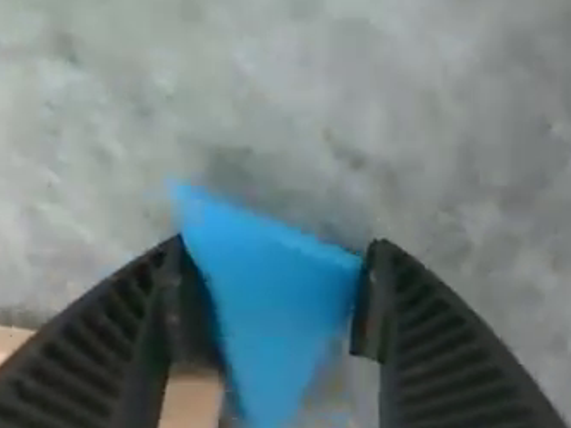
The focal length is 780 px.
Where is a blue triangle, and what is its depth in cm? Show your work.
Pixel: (281, 286)
Opposite edges: (217, 318), (358, 273)
Apparent size = √((358 - 217)² + (318 - 273)²) = 148 px
Physical size ≈ 2.2 cm
Depth = focal length × physical size / apparent size = 780 × 2.2 / 148 = 11.6 cm
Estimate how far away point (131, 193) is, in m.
0.12
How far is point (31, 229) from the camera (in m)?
0.12
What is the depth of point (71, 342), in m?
0.10
